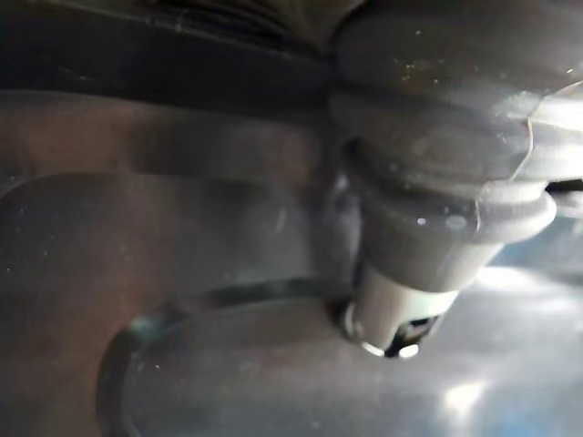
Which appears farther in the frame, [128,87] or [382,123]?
[128,87]

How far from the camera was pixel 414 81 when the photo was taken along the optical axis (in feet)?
0.174

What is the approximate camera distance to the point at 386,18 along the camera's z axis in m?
0.050

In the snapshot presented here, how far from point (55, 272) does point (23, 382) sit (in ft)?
0.115

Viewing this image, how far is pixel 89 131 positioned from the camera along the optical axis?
0.289 feet

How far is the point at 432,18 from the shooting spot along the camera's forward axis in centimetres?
4.5

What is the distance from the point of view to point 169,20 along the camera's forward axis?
77 millimetres

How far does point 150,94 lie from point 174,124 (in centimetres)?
1.1

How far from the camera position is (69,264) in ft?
0.305

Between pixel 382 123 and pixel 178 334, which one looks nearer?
pixel 382 123

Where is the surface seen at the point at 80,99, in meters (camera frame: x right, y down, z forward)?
(-0.067, -0.039, 0.085)

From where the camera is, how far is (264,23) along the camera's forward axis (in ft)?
0.255

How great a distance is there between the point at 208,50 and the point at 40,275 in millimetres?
90

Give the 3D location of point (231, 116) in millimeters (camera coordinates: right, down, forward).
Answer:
(-23, -38, 96)

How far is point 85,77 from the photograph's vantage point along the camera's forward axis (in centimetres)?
8.2

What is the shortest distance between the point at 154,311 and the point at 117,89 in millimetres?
74

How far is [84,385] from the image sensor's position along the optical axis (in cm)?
9.3

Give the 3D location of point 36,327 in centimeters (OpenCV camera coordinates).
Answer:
(-8.5, 3.2, 8.8)

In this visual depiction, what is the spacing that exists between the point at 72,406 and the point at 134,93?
0.344 ft

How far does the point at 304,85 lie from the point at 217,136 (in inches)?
1.37
